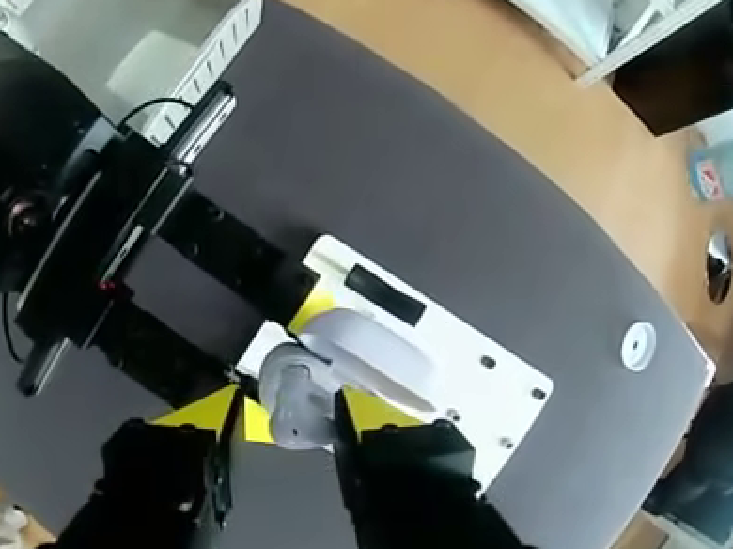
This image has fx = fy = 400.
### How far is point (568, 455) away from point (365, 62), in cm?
approx. 49.7 cm

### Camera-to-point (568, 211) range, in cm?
approx. 39.4 cm

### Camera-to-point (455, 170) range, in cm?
approx. 36.5 cm

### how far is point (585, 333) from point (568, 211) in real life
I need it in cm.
approx. 13.7 cm

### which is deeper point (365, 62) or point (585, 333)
point (585, 333)

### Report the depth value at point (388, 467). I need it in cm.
approx. 8.2 cm

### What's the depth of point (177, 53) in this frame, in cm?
approx. 31.3 cm

